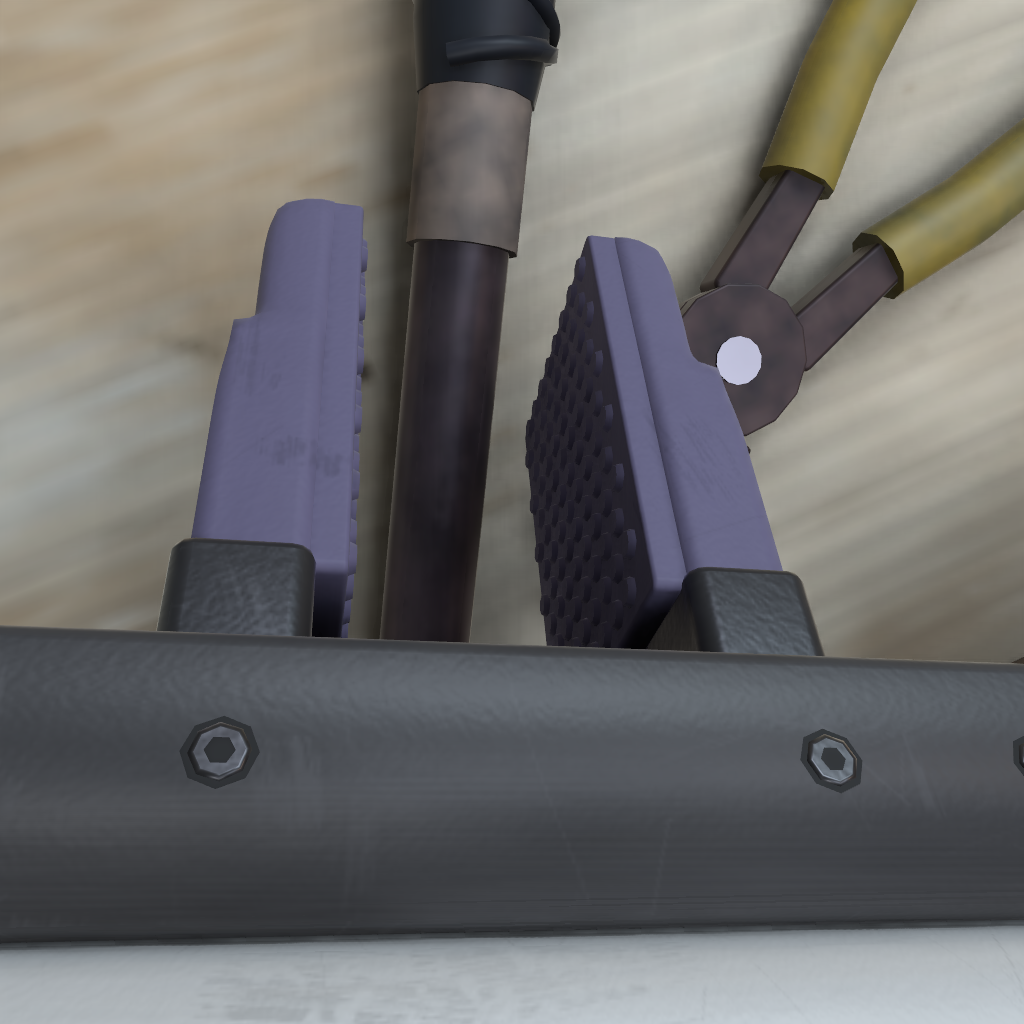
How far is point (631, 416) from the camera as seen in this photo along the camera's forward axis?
0.098 meters

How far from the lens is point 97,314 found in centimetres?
15.1

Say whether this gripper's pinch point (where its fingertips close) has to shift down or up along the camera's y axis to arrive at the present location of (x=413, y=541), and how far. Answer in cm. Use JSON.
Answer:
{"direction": "down", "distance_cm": 2.9}

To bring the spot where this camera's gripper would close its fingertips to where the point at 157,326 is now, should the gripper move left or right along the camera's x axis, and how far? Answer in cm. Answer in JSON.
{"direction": "left", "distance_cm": 4.9}

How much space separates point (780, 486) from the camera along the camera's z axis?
6.92 inches

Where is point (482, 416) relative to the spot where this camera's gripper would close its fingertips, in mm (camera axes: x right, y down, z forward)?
(3, 9, 16)

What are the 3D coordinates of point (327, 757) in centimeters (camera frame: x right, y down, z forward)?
(-1.2, 1.6, 6.2)

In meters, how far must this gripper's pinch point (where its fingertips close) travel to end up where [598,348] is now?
0.027

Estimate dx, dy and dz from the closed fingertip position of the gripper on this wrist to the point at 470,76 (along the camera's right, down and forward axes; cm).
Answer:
(0.2, -3.8, 0.6)

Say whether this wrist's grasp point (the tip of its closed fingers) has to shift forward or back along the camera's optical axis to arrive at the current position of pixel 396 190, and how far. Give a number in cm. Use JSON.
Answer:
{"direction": "forward", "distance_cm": 2.8}

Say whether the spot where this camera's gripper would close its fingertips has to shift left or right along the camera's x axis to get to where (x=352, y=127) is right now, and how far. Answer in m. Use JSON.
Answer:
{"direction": "left", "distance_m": 0.018}

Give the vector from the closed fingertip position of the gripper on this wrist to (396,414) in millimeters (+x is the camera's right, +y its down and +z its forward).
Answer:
(-12, 7, 32)

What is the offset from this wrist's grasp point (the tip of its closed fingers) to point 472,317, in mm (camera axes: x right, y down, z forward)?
(2, -5, 12)

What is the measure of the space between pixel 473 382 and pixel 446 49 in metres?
0.046

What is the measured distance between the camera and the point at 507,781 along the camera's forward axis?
64 mm

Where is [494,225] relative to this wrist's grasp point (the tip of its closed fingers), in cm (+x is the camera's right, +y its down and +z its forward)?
(0.5, -1.8, 1.0)

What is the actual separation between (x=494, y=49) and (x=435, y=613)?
8.2cm

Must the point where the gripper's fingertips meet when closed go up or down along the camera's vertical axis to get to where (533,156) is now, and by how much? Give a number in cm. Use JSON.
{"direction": "up", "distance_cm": 3.6}

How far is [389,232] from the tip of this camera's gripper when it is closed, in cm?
3.9
